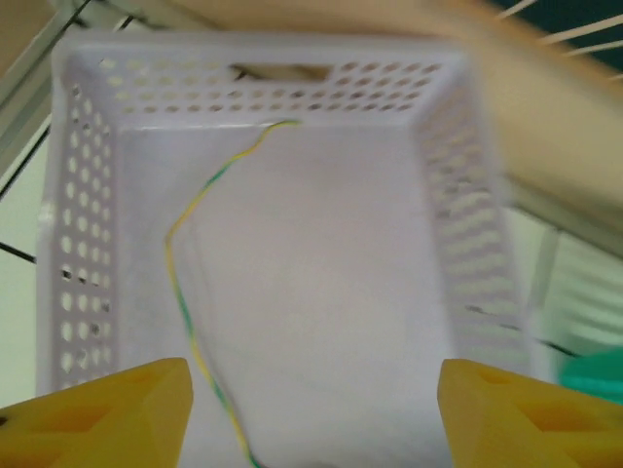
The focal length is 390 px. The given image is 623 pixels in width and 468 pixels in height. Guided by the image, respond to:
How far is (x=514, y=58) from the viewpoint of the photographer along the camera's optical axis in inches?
9.95

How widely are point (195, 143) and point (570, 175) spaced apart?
31.3cm

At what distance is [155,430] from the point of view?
0.075 m

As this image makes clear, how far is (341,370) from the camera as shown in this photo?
0.270 meters

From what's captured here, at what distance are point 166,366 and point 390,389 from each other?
0.224 meters

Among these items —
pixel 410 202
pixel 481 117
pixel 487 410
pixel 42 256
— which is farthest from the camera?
pixel 410 202

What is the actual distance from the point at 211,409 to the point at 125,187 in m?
0.163

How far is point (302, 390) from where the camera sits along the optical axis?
262 mm

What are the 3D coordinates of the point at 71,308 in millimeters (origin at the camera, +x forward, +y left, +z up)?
(197, 123, -37)

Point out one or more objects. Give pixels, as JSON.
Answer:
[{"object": "yellow-green cable", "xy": [179, 293]}]

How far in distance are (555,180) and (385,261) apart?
18.0cm

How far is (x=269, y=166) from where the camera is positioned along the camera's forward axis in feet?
0.971

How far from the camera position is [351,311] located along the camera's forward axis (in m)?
0.281

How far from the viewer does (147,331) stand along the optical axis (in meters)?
0.253

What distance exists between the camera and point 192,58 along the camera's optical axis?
0.232 m

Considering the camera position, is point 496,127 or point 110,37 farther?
point 496,127

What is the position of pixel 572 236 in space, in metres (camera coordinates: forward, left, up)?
(0.339, -0.234, 0.000)

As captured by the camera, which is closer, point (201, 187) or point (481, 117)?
point (481, 117)
